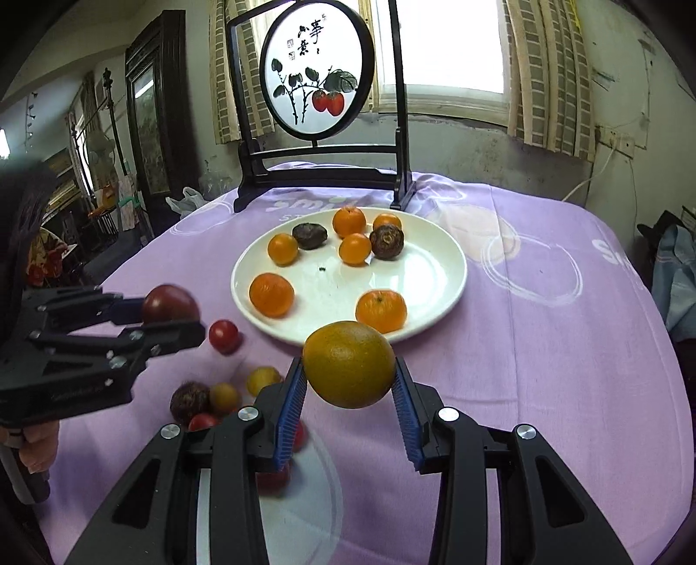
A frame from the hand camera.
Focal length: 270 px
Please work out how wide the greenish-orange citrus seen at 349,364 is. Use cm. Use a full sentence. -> The real-world width of the greenish-orange citrus seen at 349,364 is close to 3.7 cm.
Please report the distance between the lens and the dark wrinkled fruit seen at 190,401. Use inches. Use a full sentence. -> The dark wrinkled fruit seen at 190,401 has a depth from the camera of 6.9 in.
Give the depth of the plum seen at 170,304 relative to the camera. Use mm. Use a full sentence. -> Along the camera's viewing axis, the plum seen at 170,304 is 132 mm out.
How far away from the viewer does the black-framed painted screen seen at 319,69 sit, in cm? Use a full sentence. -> The camera sees the black-framed painted screen seen at 319,69 at a depth of 33.0 cm.
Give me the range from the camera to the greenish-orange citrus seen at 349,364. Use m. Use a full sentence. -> Relative to the camera, the greenish-orange citrus seen at 349,364 sits at a depth of 0.097 m.
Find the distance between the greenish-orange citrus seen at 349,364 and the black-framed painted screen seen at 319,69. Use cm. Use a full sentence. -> The black-framed painted screen seen at 319,69 lies at a distance from the greenish-orange citrus seen at 349,364 of about 47.3 cm.
